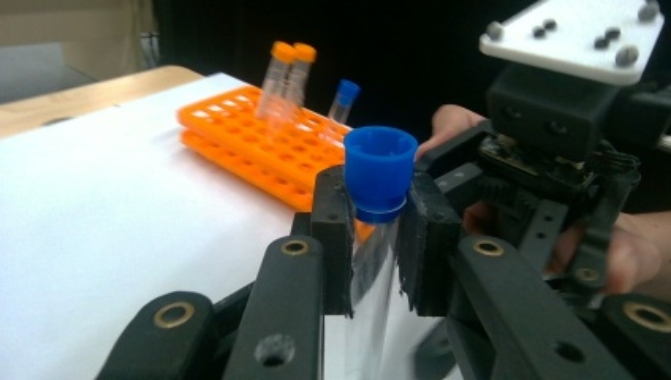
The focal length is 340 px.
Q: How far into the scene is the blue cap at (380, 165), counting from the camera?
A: Around 7.9 centimeters.
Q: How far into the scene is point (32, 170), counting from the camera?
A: Around 30.6 centimeters.
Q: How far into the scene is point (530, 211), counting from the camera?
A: Around 15.6 centimeters.
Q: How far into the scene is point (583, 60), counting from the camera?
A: Around 12.7 centimeters.
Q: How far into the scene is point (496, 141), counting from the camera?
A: Around 17.7 centimeters.
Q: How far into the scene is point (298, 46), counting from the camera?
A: Around 34.4 centimeters.
